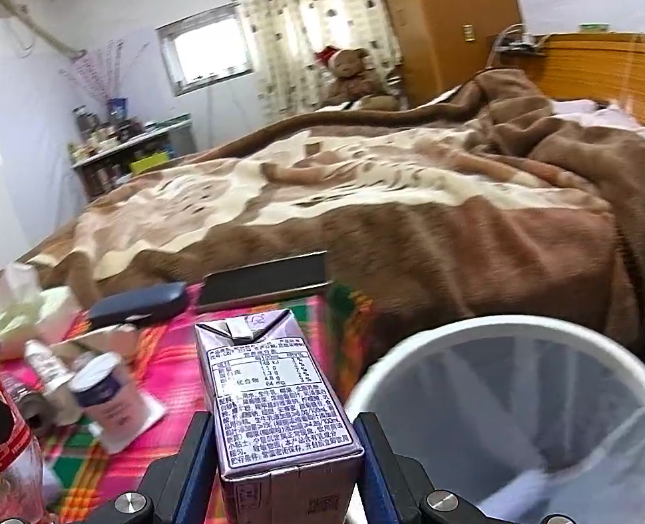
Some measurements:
i need the depth for the white trash bin at pixel x=522, y=409
(in cm) Format: JSON -> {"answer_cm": 32.8}
Camera distance of the purple drink carton at pixel x=277, y=401? (in cm) Format: JSON -> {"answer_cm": 10.6}
Need depth of the small white bottle at pixel x=46, y=363 from the camera. (in cm) Format: JSON -> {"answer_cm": 31.3}
Along the optical axis, what's the offset from the white cup at pixel x=108, y=398 to the brown blanket at pixel x=389, y=202? (in cm) Format: JSON -> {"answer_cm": 43.0}
Guess how far the dark case at pixel x=137, y=303 is from the lens. (in cm) Format: JSON -> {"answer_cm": 44.5}
Which one's nearer, the spot at pixel x=552, y=148 or the spot at pixel x=58, y=414? Format: JSON -> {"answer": "spot at pixel x=58, y=414"}
Compared with the spot at pixel x=368, y=153, is the spot at pixel x=447, y=395 farther from the camera? Format: JSON -> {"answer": false}
